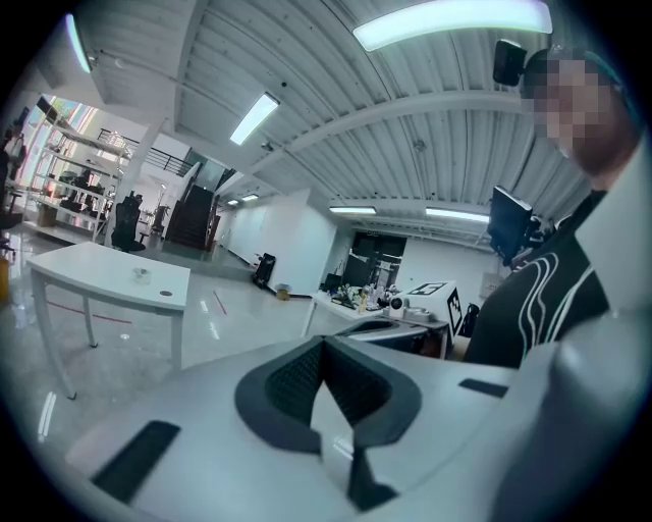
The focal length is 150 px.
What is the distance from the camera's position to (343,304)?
5.045 ft

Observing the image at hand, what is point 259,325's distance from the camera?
210.3 cm

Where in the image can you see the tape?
(142, 272)

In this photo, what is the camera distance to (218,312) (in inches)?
78.79

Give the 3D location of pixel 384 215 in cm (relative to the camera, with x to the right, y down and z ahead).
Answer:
(156.4, -120.1, 384.7)

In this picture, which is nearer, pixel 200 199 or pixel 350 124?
pixel 350 124

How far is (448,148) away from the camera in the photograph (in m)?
1.343

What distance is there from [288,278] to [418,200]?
342.0 centimetres

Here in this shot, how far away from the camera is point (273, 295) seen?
3.619 metres

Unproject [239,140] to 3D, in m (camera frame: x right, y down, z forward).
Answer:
(-1.268, -1.786, 1.752)

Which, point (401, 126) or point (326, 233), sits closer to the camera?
point (401, 126)

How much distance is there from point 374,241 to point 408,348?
4990 millimetres

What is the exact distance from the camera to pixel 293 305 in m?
3.427

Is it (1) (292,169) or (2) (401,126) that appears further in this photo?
(1) (292,169)

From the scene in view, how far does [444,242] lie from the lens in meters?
3.596

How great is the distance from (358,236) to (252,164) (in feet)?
12.583

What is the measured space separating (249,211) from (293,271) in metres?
3.455

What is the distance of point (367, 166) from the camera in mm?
2340
